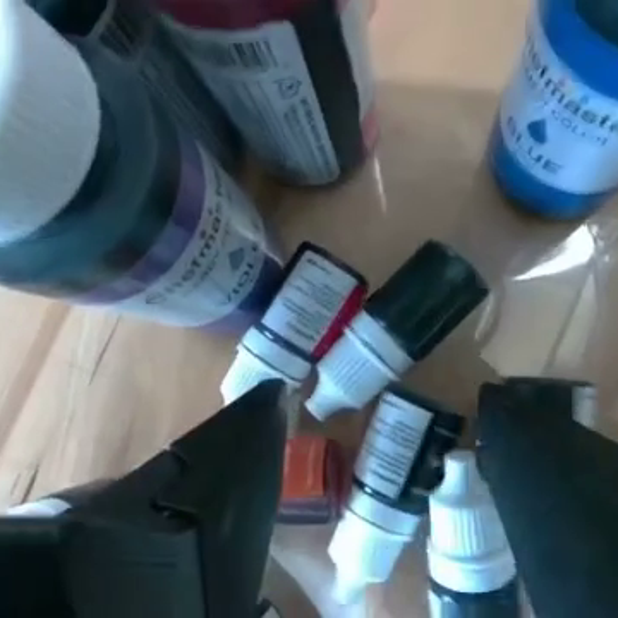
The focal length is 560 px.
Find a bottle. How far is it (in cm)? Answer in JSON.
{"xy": [424, 301], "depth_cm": 12.3}
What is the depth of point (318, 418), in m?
0.13
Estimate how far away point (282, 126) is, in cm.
10.8
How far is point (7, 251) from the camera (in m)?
0.07
